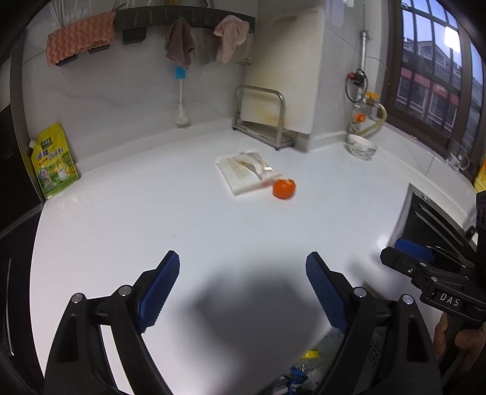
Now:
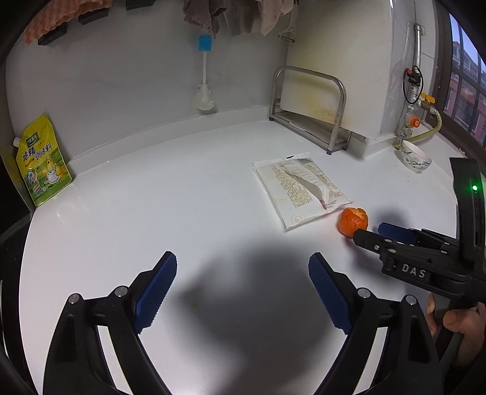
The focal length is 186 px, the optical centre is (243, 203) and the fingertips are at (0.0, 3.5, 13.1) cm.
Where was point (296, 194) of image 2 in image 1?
[241, 172]
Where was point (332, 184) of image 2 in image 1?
[266, 165]
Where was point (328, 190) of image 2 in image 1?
[261, 167]
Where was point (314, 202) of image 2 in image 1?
[252, 175]
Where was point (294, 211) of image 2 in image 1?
[239, 181]
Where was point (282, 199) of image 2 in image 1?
[231, 176]
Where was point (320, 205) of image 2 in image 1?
[256, 177]
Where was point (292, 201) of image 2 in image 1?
[238, 176]
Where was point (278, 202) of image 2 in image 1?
[229, 178]
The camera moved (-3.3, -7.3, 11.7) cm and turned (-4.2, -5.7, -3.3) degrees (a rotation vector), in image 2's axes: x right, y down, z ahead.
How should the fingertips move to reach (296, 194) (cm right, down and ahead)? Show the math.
In image 1: (241, 172)
Lens distortion: small
Corrected for the turn = (241, 172) rotated by (4.2, 5.7, 3.3) degrees = (262, 158)
Disparity in y = 158 - 194 = -36 px
Pixels from centre = 158 - 203 = -45 px
Depth = (focal length * move down - pixels from centre * move ahead) / disparity = (186 * (-7.3) - (-45) * 11.7) / (-36) = (-1357.8 - (-526.5)) / (-36) = -831.3 / (-36) = 23.1 cm
Right of the camera: about 6.9 cm
Down from the camera: about -1.2 cm
From the fingertips = (right, down, depth) - fingertips = (6.9, -1.2, 23.1) - (0.0, 3.5, 13.1) = (6.9, -4.7, 10.0) cm
Between the fingers? no
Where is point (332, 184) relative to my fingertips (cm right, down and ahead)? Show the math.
In image 1: (266, 165)
Lens distortion: too large to triangulate
Depth by eye: about 22.4 cm
Right of the camera: about 11.7 cm
Down from the camera: about -2.5 cm
From the fingertips = (right, down, depth) - fingertips = (11.7, -2.5, 22.4) - (0.0, 3.5, 13.1) = (11.7, -6.0, 9.3) cm
Between the fingers? no
